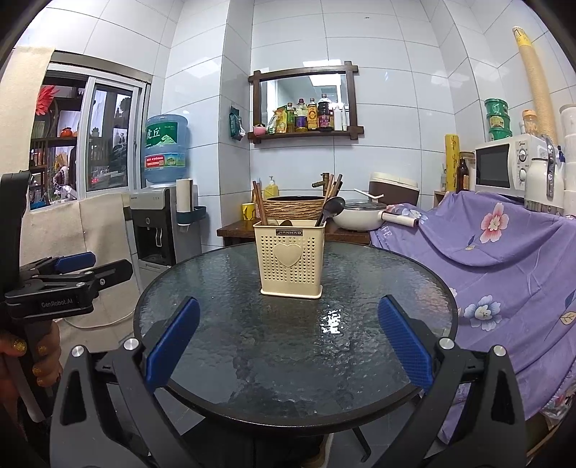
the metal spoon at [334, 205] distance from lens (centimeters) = 45
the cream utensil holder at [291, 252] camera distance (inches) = 17
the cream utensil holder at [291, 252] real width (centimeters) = 13
